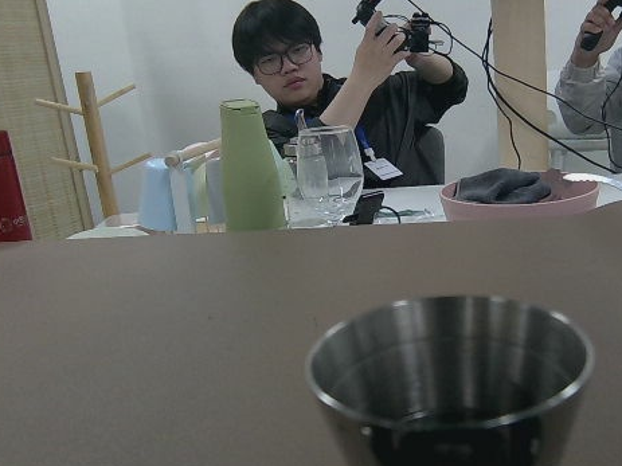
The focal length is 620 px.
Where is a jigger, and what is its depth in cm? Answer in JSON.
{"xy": [449, 395], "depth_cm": 12.9}
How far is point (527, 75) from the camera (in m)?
1.145
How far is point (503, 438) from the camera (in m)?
0.088
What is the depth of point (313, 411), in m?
0.307
